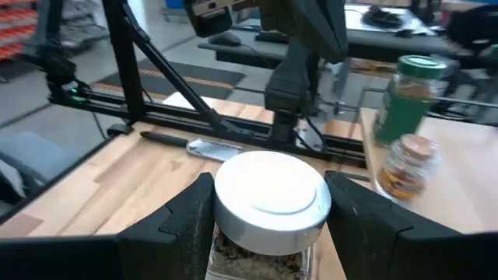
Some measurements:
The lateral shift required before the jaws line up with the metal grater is seven centimetres left.
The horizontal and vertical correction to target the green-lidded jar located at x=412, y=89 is seventeen centimetres right and one centimetre up.
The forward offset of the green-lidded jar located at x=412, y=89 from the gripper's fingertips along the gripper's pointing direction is eighteen centimetres.
